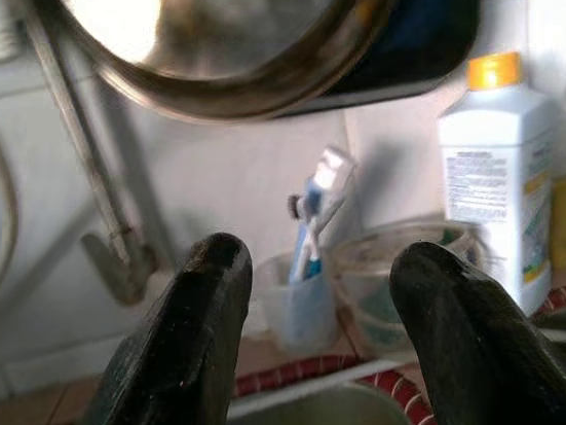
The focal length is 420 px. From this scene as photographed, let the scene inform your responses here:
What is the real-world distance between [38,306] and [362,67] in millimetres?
361

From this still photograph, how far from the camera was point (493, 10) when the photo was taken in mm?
381

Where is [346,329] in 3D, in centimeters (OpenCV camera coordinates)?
(5.9, 10.7, 37.5)

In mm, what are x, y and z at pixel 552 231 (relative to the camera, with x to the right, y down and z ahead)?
(279, 19, 418)

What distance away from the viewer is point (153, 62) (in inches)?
11.51

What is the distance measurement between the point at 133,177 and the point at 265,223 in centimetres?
12.8

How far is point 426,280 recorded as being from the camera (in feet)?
0.29

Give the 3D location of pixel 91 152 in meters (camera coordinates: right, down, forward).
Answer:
(-0.152, -0.048, 0.333)

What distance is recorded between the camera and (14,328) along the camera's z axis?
15.40 inches

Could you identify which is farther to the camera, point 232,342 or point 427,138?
point 427,138

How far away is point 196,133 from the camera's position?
0.37m

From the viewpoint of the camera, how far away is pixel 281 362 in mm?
376

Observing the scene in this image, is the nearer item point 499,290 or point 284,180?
point 499,290

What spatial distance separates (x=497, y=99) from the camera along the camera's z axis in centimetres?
31.6

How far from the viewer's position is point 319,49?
0.30m

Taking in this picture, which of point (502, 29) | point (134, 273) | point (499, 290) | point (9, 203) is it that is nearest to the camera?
point (499, 290)

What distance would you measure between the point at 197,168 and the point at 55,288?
6.85 inches

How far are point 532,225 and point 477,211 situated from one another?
4.6cm

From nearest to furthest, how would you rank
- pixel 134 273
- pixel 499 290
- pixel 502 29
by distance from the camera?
1. pixel 499 290
2. pixel 134 273
3. pixel 502 29

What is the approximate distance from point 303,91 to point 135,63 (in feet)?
0.41

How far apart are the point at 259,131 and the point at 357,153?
3.84 inches

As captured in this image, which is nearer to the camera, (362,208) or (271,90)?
(271,90)

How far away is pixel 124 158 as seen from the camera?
0.36m
